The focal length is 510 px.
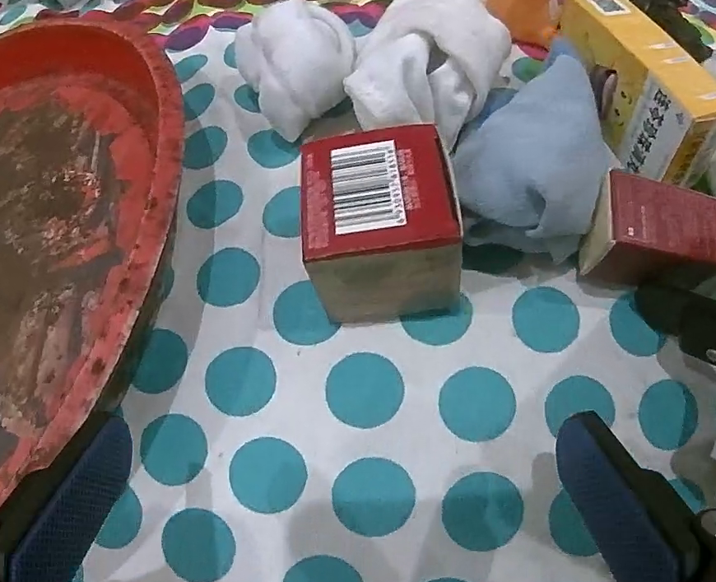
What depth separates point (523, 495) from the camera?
14.0 cm

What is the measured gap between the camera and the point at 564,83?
165mm

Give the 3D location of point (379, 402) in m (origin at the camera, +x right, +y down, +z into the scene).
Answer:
(0.007, 0.035, 0.158)

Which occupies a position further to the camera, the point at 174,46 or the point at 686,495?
the point at 174,46

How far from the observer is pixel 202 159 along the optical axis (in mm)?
213

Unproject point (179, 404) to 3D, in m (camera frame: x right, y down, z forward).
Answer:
(-0.060, 0.039, 0.162)

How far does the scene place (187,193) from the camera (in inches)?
8.06

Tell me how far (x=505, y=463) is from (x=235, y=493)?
8.4 centimetres

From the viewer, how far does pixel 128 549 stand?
5.44 inches

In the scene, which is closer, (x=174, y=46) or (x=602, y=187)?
(x=602, y=187)

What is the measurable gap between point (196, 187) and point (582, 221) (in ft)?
0.503

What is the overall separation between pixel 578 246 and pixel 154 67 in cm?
18.7

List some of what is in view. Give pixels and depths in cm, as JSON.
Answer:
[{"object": "red barcode box", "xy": [380, 222], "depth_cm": 13.7}]

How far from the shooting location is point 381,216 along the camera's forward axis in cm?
13.8

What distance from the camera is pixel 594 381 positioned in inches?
6.09

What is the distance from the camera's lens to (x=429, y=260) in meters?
0.140

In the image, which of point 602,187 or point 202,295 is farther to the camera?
point 202,295

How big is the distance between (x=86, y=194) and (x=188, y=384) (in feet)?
0.369
